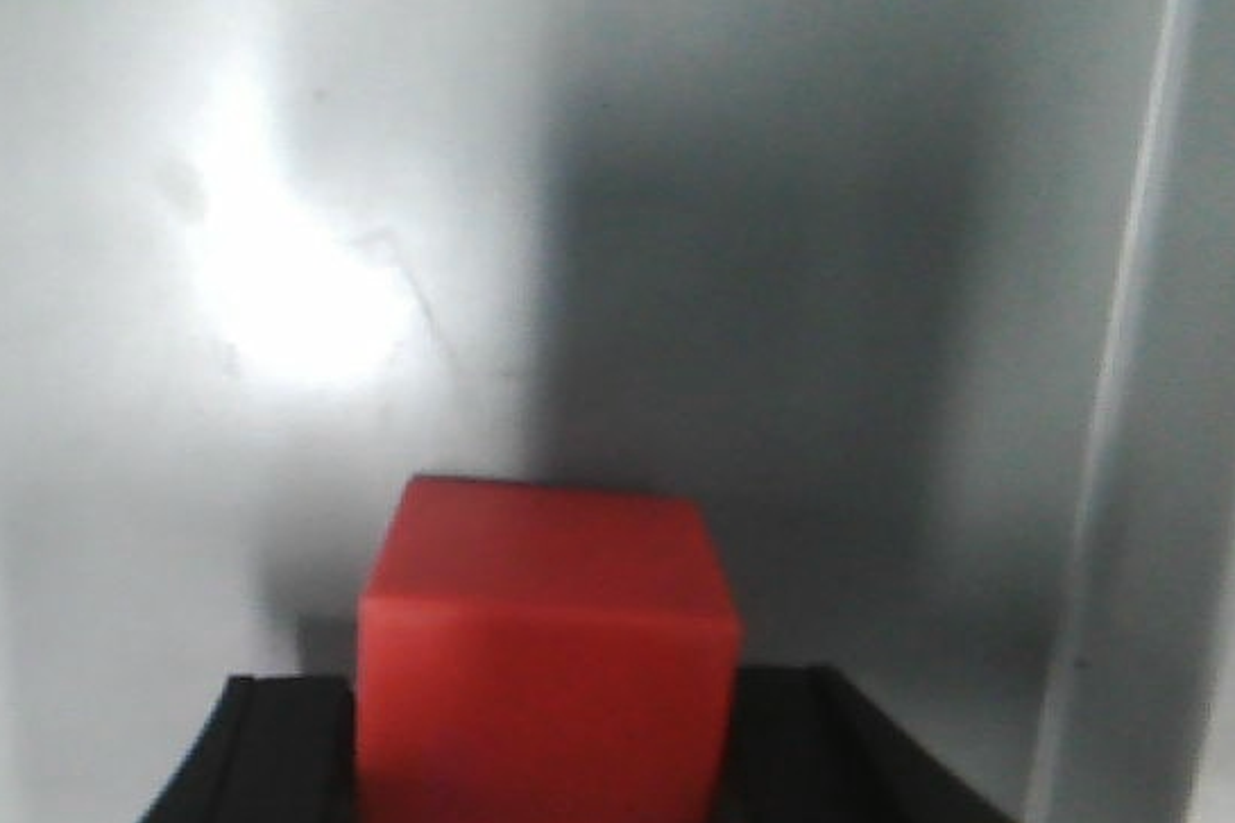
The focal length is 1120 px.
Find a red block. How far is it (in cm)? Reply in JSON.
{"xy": [554, 631], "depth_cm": 9.9}
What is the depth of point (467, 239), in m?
0.133
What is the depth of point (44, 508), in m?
0.142
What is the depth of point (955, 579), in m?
0.141
